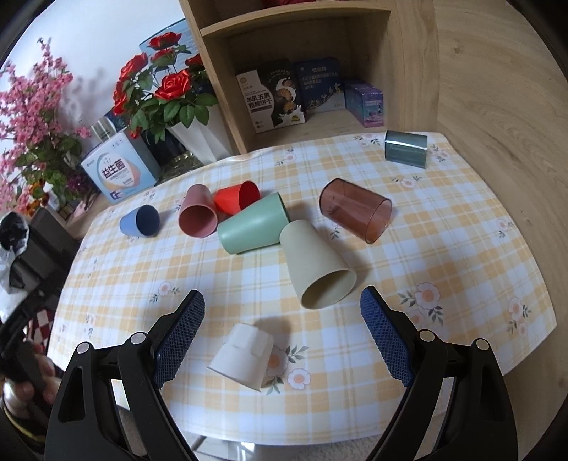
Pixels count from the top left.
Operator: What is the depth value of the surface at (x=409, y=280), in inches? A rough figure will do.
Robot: Roughly 10 in.
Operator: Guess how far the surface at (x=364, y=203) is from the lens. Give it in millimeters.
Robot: 274 mm from the camera.
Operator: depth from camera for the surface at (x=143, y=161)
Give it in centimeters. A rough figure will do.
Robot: Roughly 61 cm from the viewpoint.
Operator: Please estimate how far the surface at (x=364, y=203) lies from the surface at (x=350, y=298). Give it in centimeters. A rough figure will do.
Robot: I get 12 cm.
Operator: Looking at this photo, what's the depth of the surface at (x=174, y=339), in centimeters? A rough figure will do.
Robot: Maybe 8 cm.
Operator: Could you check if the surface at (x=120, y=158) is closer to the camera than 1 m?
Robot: yes
